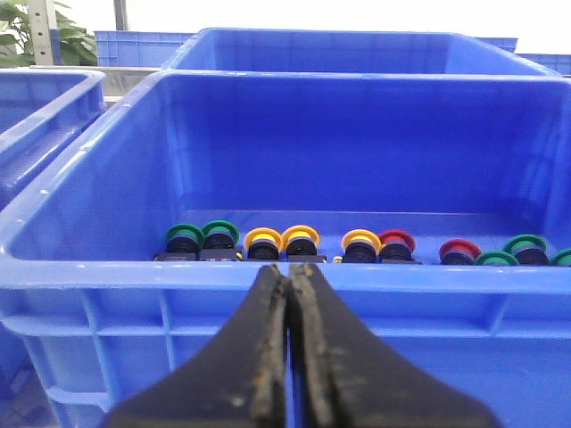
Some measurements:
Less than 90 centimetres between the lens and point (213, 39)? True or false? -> true
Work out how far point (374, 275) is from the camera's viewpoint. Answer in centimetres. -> ~16.9 centimetres
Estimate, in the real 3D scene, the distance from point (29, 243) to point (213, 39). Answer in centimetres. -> ~56.6 centimetres
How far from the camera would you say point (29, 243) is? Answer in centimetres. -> ~19.9 centimetres
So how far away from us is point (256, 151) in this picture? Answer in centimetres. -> ~46.6 centimetres
